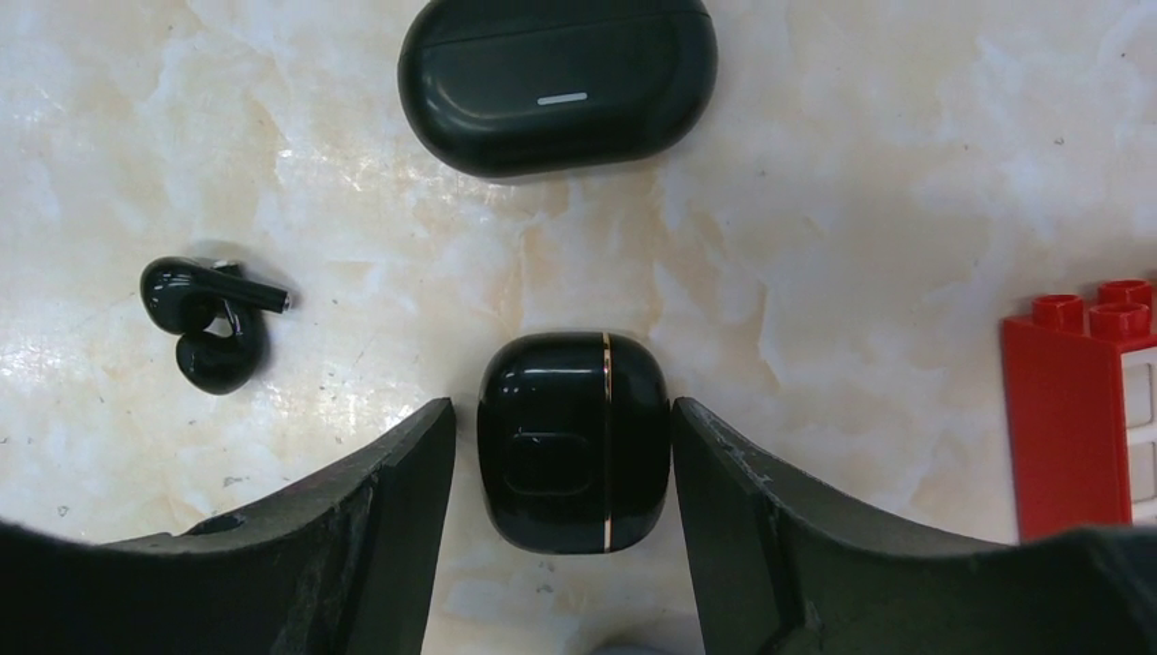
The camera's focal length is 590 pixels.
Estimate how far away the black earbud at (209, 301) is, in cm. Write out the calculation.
Real span ≈ 2.6 cm
Edges: (178, 364), (229, 262)
Span in the image = √((229 − 178)² + (364 − 262)²) = 114 px
Distance = focal length × real span / span in the image = 590 × 2.6 / 114 = 13.5 cm
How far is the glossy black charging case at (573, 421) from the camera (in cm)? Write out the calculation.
Real span ≈ 5.3 cm
Edges: (573, 333), (573, 553)
Span in the image = 553 − 333 = 220 px
Distance = focal length × real span / span in the image = 590 × 5.3 / 220 = 14.2 cm
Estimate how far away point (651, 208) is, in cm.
14.4
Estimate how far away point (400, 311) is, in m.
0.147
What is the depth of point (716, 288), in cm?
14.8
